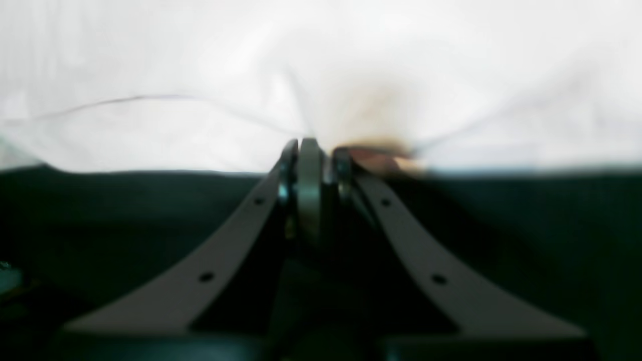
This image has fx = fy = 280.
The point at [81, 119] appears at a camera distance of 9.2 in.
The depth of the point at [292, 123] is 6.5 in.
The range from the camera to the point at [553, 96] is 4.8 in.
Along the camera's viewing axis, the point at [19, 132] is 10.5 in out.
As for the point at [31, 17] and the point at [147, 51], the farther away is the point at [31, 17].
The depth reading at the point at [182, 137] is 7.9 in.
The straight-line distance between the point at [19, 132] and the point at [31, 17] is 4.4 in.
